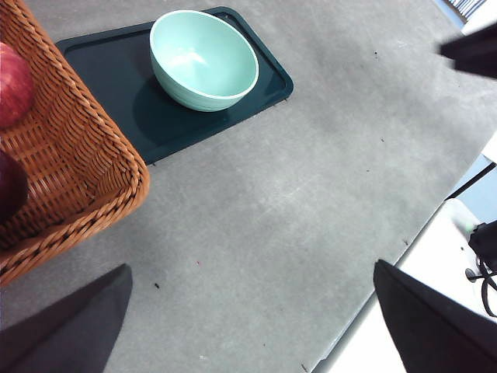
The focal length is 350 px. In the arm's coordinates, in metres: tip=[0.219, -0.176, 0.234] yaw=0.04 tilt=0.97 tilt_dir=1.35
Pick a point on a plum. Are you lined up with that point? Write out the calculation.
Plum: pixel (10, 187)
Where the gripper would land if lowered straight down: (164, 353)
Offset right in the picture ≈ -0.128 m
Offset up in the picture ≈ 0.091 m
Picture right, in the arm's axes = (cos(yaw), sin(yaw)) = (cos(0.04), sin(0.04)) = (0.999, 0.040)
Picture up, in the arm's axes = (-sin(yaw), cos(yaw)) = (-0.040, 0.999)
Move = offset right × picture right + offset up × picture up = -0.128 × (0.999, 0.040) + 0.091 × (-0.040, 0.999) = (-0.132, 0.086) m
New position = tip + move = (0.219, -0.176) + (-0.132, 0.086) = (0.087, -0.090) m
Length of the move = √((-0.132)² + 0.086²) = 0.158 m
Lined up (within 0.02 m)? 0.158 ≥ 0.02, so no
